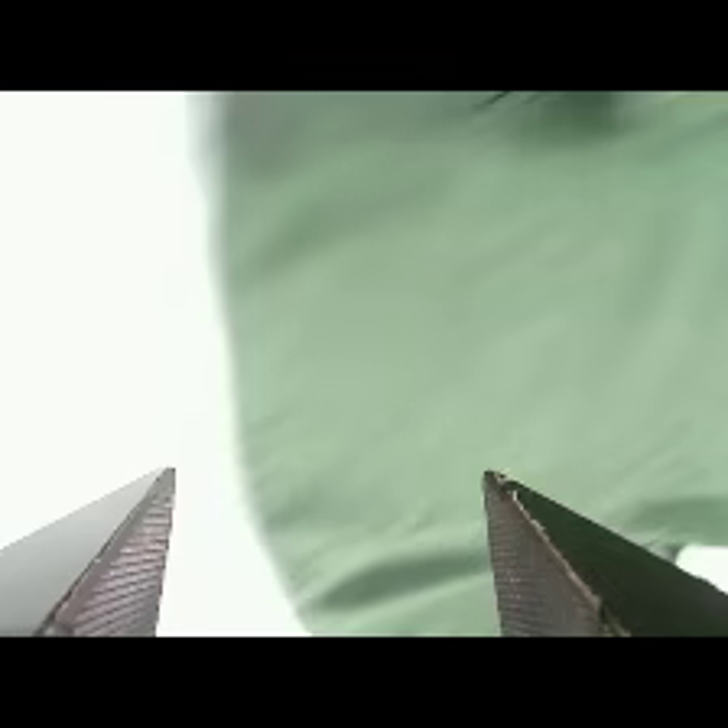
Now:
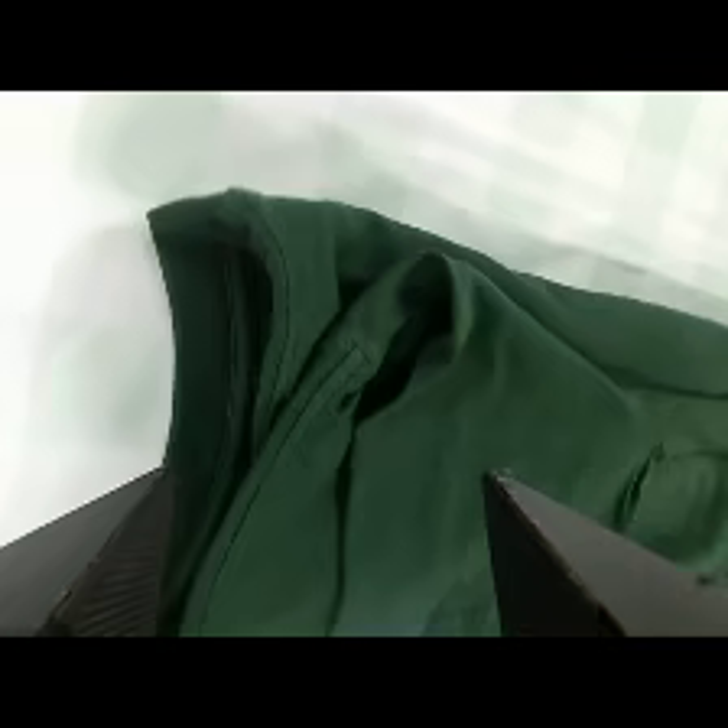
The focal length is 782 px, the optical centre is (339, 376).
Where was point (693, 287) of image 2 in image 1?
out of view
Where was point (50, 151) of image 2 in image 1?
out of view
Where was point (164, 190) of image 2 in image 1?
out of view
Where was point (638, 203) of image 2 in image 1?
out of view
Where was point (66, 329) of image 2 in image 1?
out of view
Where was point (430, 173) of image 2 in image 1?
out of view
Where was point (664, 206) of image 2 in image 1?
out of view
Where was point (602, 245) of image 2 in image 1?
out of view
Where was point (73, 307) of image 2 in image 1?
out of view
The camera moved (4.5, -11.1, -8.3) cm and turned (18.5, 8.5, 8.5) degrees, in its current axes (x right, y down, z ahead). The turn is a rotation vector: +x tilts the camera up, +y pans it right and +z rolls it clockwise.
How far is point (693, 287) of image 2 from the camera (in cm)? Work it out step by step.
In image 1: out of view, so can't triangulate
Depth: about 39.5 cm
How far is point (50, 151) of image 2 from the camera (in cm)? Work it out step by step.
In image 1: out of view, so can't triangulate
Depth: about 20.7 cm
